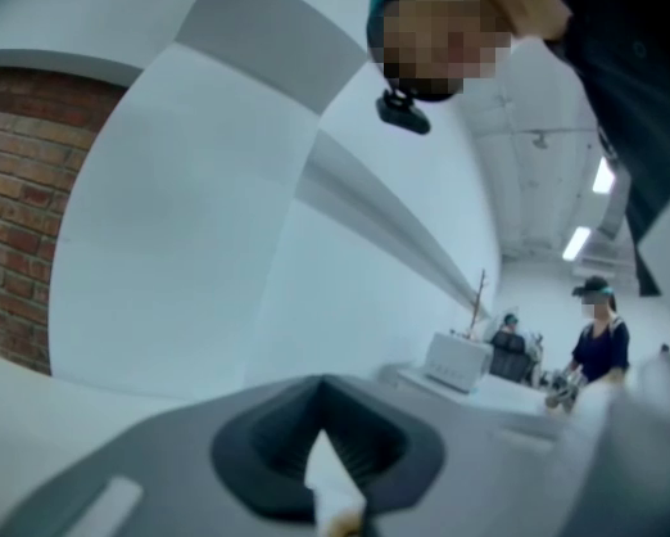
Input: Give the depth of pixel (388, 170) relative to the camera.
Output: 0.659 meters
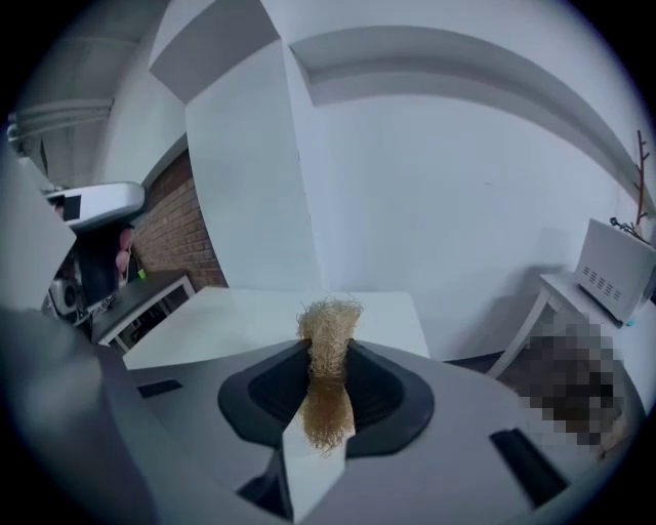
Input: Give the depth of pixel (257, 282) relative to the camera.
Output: 0.493 meters
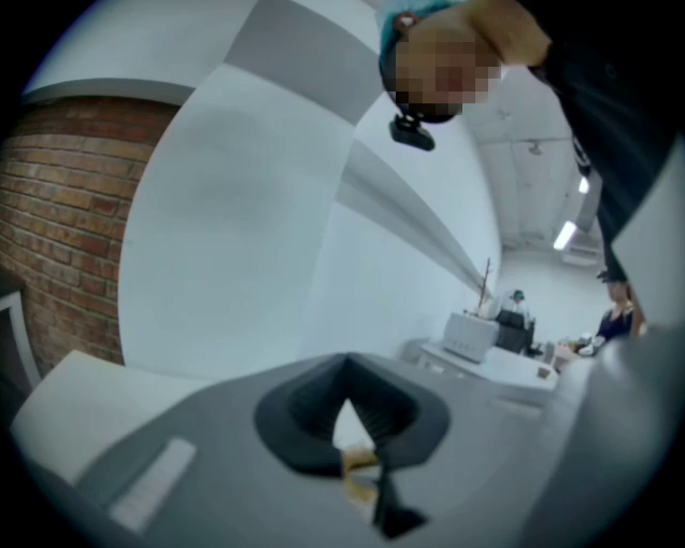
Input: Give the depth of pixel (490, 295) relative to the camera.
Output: 2.915 meters
